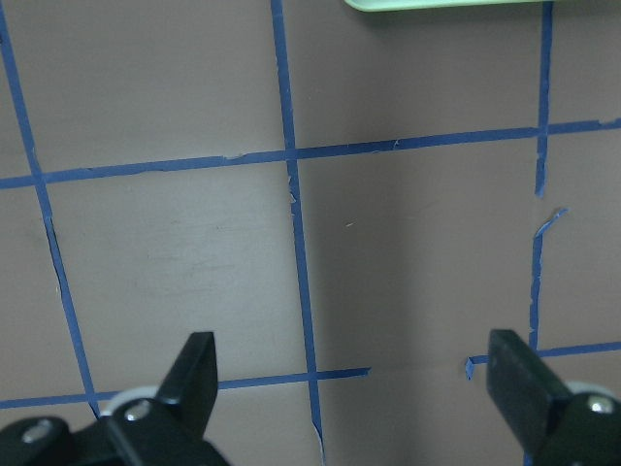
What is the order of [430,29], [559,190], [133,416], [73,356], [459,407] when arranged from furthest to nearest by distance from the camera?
1. [459,407]
2. [73,356]
3. [559,190]
4. [430,29]
5. [133,416]

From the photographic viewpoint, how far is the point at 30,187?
428 millimetres

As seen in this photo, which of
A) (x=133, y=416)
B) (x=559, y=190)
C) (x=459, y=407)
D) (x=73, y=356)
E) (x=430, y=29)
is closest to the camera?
(x=133, y=416)

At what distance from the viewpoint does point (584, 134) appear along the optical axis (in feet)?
1.420

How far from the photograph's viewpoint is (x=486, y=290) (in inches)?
18.58

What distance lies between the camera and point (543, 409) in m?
0.108

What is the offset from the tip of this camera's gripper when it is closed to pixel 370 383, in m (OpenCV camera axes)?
(0.045, 0.128, 0.336)

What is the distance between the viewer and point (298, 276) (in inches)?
18.09

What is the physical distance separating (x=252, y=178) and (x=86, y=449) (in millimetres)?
351

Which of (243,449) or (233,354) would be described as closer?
(233,354)

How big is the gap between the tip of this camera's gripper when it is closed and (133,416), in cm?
8.1

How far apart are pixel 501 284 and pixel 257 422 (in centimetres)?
30.3

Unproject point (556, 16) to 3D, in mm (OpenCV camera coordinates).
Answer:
(213, -192, 405)

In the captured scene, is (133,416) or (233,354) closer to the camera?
(133,416)

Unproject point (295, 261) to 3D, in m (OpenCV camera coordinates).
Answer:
(-0.023, 0.030, 0.455)

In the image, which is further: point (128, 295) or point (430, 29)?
point (128, 295)

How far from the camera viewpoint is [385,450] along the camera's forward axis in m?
0.519

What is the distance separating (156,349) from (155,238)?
12.2cm

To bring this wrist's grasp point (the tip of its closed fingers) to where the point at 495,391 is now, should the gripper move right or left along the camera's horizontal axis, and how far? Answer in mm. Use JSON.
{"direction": "right", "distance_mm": 42}

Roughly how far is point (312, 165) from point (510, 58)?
20.5 centimetres

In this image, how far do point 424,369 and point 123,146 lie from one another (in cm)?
38.1

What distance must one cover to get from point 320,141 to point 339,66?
68 mm

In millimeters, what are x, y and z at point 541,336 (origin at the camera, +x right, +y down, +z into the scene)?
(240, 113, 488)

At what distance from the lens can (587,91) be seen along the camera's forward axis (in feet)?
1.387

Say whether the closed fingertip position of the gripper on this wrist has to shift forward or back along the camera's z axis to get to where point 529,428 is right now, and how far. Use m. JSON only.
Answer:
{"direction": "back", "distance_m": 0.044}

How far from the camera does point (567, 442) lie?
0.270 ft

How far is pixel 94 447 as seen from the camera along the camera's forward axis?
96 millimetres
